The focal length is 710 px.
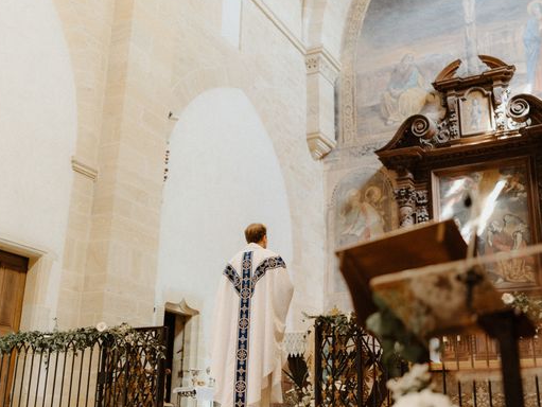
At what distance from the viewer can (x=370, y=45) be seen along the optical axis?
16.5 meters

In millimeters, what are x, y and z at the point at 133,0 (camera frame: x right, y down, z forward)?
(-2004, -2953, 10360)

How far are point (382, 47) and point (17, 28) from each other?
9550mm

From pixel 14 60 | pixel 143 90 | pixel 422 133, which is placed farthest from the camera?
pixel 422 133

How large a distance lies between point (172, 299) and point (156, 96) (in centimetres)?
300

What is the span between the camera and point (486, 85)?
14262 millimetres

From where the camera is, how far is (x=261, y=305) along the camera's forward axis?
6.33 meters

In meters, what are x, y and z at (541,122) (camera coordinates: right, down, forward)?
(5.12, -1.54, 13.34)

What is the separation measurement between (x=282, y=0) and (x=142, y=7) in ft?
18.6

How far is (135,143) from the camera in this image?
391 inches

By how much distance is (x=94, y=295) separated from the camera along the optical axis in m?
9.04

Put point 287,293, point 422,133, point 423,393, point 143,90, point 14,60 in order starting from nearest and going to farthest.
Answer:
point 423,393
point 287,293
point 14,60
point 143,90
point 422,133

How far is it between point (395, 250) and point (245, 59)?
37.0ft

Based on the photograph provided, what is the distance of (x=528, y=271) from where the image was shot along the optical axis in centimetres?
1282

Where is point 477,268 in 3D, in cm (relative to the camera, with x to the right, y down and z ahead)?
(61, 19, 208)

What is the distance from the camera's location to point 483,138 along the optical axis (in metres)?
14.0

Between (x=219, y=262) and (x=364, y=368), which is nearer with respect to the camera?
(x=364, y=368)

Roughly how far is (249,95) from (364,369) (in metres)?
7.93

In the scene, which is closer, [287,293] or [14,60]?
[287,293]

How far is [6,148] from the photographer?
837cm

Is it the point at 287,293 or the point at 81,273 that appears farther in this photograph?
the point at 81,273

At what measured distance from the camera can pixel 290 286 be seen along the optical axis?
6.41 metres

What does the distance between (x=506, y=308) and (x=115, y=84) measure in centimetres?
865
